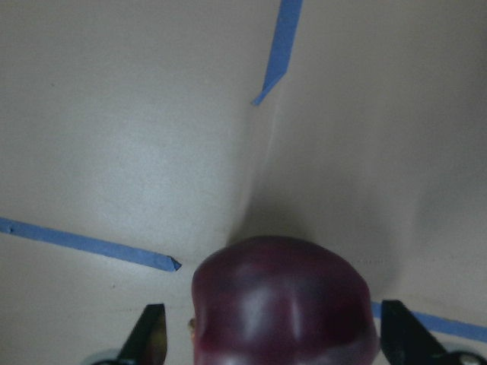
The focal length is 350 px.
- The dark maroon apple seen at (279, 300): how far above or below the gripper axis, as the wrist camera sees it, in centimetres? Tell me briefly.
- The dark maroon apple seen at (279, 300) is 1.2 centimeters up.
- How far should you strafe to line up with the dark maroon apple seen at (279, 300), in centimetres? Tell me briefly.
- It comes to 0.2 centimeters right.
